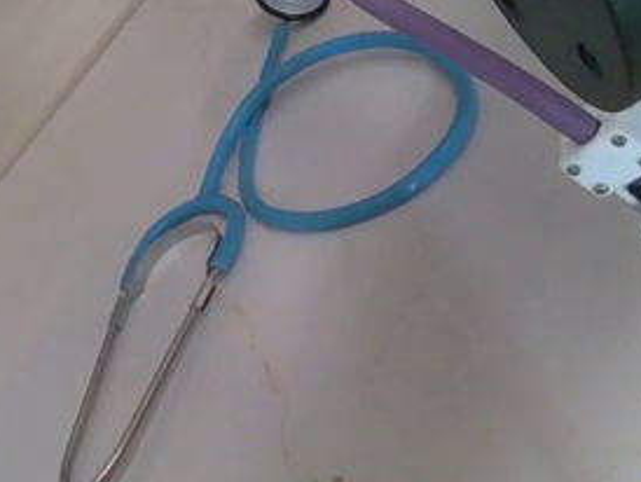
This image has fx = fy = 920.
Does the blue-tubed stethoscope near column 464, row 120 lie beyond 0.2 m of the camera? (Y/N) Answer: Y
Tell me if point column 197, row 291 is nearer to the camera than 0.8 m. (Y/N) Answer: Y
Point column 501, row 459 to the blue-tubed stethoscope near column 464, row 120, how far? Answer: 0.171 m
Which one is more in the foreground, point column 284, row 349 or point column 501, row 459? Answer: point column 501, row 459
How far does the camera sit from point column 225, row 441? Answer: 0.357 m
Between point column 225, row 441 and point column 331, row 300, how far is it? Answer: 0.072 m
